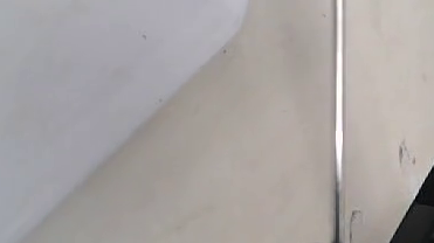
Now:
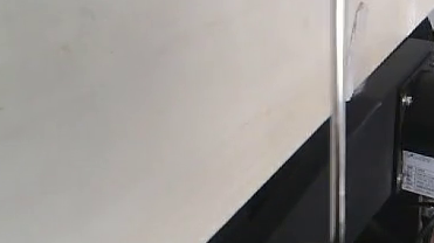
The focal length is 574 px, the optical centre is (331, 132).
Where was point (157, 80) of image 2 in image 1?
out of view
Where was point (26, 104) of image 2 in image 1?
out of view
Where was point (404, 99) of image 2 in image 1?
out of view
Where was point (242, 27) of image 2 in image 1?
out of view
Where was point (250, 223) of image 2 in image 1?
out of view
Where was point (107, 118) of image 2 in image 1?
out of view
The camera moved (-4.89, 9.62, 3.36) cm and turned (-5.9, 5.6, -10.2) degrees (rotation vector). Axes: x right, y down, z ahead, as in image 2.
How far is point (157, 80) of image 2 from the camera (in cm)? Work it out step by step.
In image 1: out of view, so can't triangulate
Depth by eye ≈ 21.5 cm
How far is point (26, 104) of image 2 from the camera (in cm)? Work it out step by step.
In image 1: out of view, so can't triangulate
Depth by eye ≈ 16.7 cm
